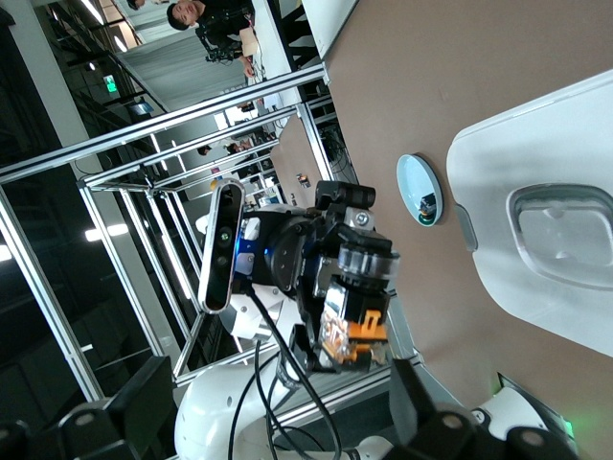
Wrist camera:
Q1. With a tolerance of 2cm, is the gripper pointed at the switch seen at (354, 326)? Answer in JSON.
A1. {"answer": false}

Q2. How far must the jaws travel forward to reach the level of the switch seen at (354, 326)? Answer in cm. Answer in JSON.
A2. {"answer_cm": 3.8}

